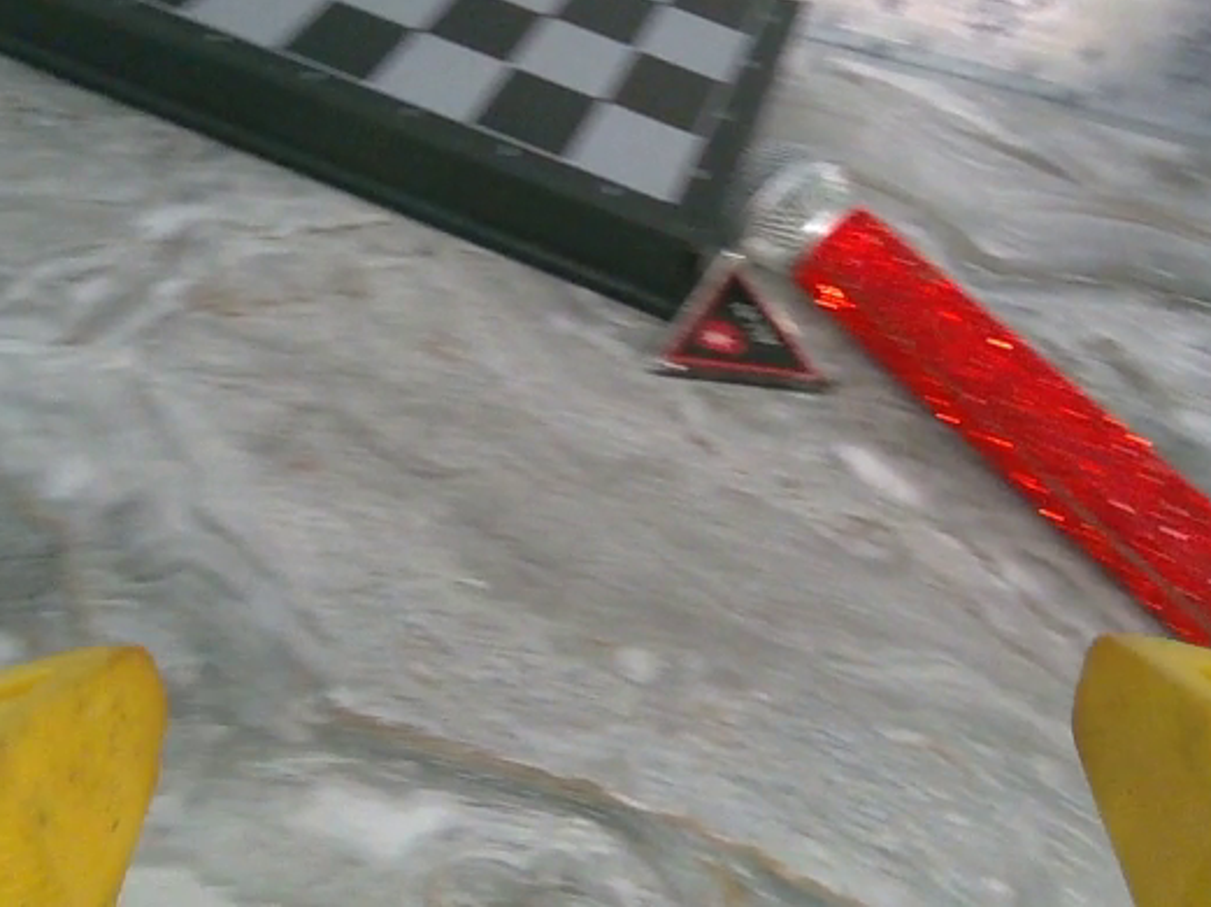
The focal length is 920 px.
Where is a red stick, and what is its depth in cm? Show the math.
Location: (1023, 419)
Opposite edges: (1002, 475), (1077, 389)
Apparent size = √((1077 − 1002)² + (475 − 389)²) = 114 px
True size ≈ 3.8 cm
Distance from the camera = focal length × true size ÷ apparent size = 920 × 3.8 ÷ 114 = 30.7 cm
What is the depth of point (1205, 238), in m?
0.44
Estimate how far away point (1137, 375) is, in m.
0.37
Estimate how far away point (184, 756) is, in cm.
23.1
